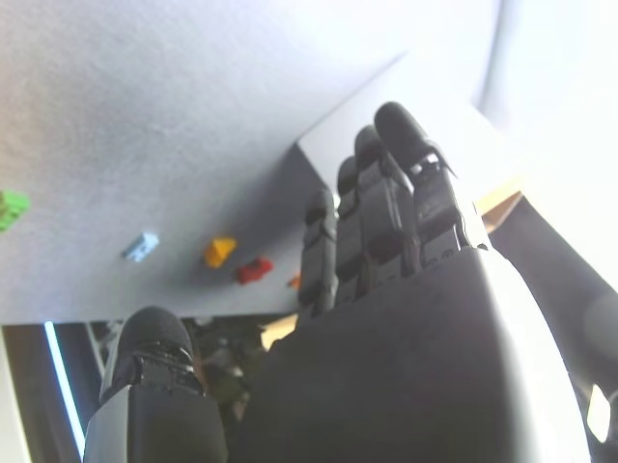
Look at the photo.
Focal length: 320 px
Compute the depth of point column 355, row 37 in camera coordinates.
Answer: Roughly 10.3 inches.
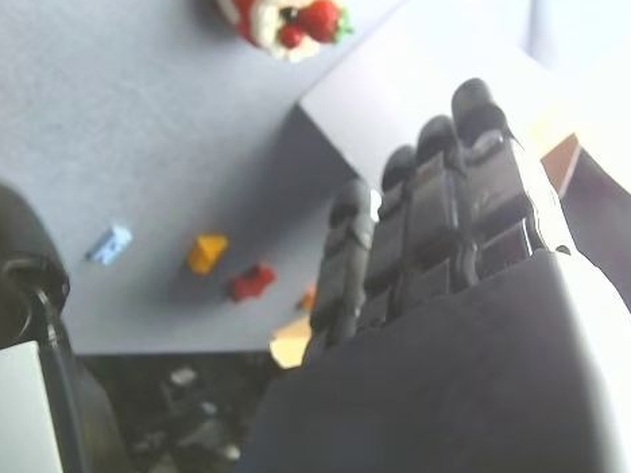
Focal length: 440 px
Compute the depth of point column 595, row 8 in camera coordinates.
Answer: Roughly 15.8 inches.
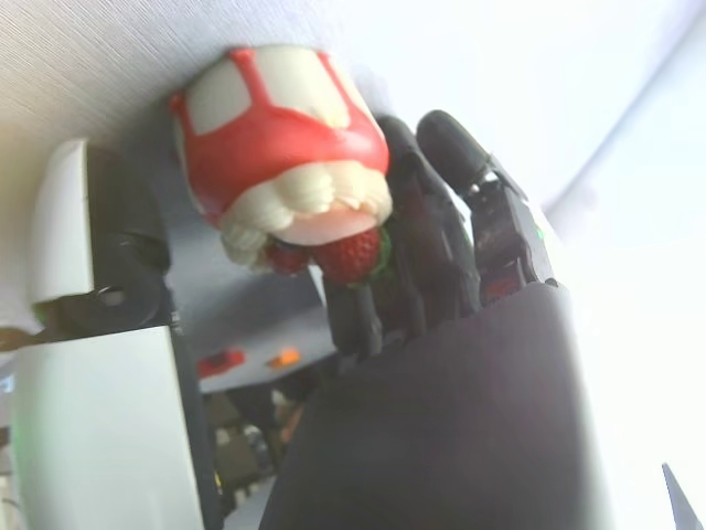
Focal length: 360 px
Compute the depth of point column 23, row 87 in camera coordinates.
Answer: Roughly 3.5 inches.
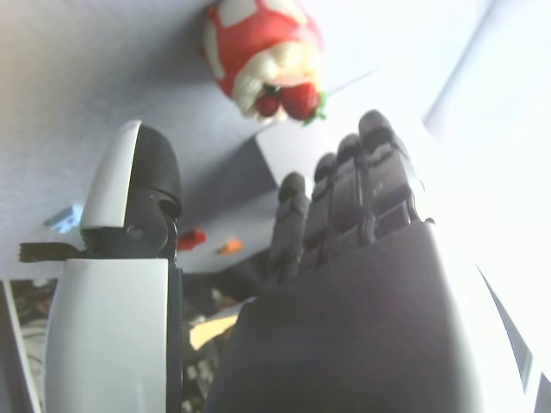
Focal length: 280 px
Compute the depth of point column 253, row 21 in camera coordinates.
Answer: Roughly 5.6 inches.
